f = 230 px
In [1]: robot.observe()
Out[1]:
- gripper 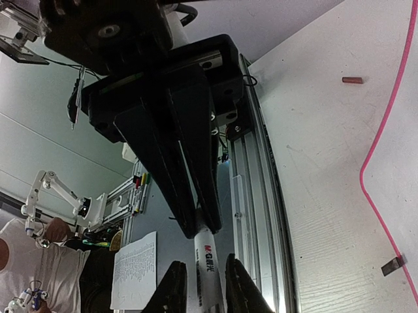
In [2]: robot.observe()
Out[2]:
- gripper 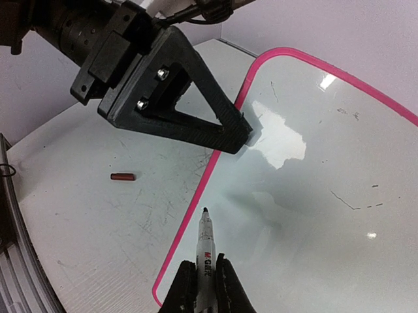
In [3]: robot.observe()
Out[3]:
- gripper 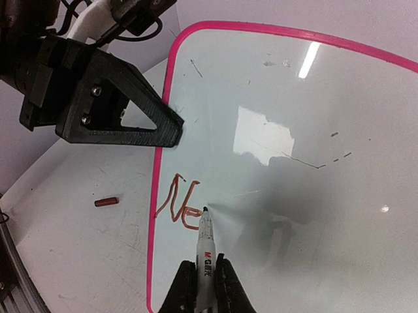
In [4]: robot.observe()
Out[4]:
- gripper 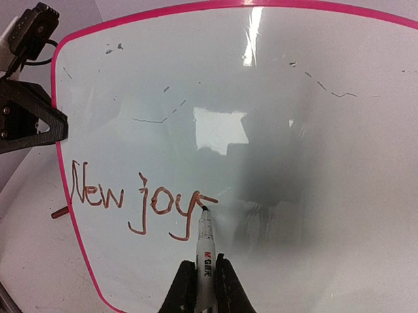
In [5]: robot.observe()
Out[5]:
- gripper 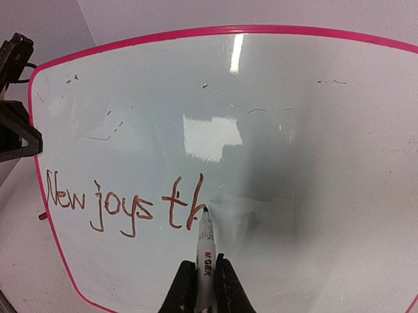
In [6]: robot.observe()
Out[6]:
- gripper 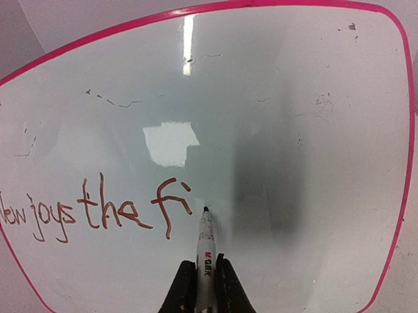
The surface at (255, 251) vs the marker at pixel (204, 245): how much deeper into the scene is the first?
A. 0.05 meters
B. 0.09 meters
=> A
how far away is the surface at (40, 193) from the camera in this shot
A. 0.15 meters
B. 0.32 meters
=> A
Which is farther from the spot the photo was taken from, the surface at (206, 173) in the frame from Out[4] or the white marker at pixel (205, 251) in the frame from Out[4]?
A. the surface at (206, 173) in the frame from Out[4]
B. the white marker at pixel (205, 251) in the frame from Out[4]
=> A
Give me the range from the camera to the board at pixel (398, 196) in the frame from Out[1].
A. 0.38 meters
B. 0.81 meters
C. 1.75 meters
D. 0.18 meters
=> D
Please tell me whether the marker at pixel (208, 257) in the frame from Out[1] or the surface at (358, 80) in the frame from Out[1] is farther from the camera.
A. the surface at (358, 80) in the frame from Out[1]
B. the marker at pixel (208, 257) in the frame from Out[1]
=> A
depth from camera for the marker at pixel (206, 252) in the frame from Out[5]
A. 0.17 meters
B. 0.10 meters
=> B
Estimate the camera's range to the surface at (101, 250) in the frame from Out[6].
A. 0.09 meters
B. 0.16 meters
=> B
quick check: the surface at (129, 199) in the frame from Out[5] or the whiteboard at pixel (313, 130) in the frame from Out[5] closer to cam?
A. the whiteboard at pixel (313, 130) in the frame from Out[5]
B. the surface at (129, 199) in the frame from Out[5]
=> A
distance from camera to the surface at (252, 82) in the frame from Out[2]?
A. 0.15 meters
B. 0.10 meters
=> A
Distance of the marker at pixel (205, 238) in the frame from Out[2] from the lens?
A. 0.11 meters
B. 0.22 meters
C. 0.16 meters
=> A
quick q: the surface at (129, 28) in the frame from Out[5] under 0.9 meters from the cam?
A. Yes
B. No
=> A
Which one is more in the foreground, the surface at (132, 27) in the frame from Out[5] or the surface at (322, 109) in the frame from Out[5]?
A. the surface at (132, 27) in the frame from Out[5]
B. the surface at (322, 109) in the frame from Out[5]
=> B
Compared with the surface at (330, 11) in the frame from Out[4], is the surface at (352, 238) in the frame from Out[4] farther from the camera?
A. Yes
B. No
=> A
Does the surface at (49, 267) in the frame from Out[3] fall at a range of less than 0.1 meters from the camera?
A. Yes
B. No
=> B
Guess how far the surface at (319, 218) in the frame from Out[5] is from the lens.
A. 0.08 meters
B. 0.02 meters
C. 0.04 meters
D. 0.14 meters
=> D
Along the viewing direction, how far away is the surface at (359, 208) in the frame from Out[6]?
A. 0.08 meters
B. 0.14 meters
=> B
